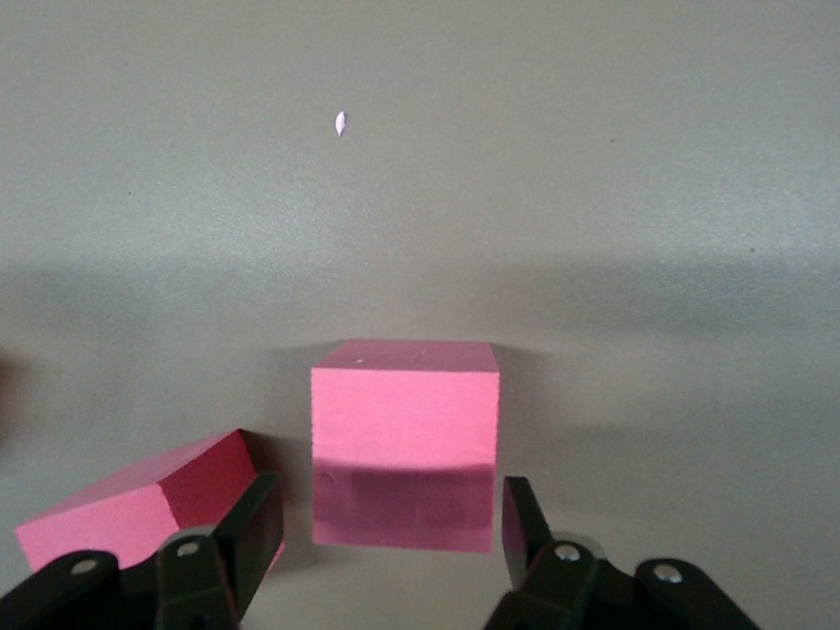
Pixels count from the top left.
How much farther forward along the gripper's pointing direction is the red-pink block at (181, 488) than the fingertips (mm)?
17 mm
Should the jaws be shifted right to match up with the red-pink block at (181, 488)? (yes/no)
no
